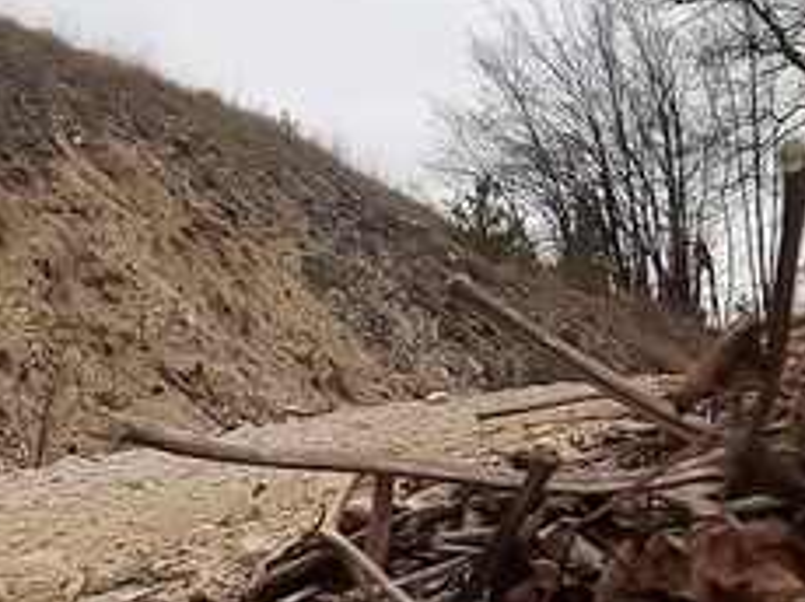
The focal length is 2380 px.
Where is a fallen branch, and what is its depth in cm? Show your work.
Pixel: (393, 467)
Edge pixels: (113, 432), (715, 474)
Span in pixels = √((715 − 113)² + (474 − 432)²) = 603 px
Real span ≈ 18.6 cm
Distance = focal length × real span / span in pixels = 2380 × 18.6 / 603 = 73.4 cm
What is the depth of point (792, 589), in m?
0.650
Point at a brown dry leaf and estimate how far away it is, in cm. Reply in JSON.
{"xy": [712, 582], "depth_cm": 65.7}
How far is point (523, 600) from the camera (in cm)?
72.3
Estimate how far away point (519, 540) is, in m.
0.746
